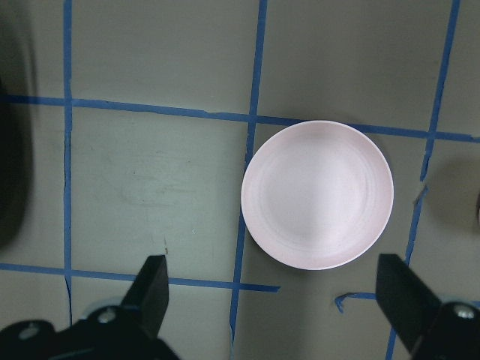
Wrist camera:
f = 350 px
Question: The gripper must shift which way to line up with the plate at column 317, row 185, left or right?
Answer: It's right for the plate at column 317, row 185.

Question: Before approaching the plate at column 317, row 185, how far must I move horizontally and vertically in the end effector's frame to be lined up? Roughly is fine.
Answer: It's 0.08 metres to the right and 0.04 metres down in the gripper's frame.

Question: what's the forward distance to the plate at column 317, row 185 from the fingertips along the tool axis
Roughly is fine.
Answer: 0.31 metres from the fingertips.

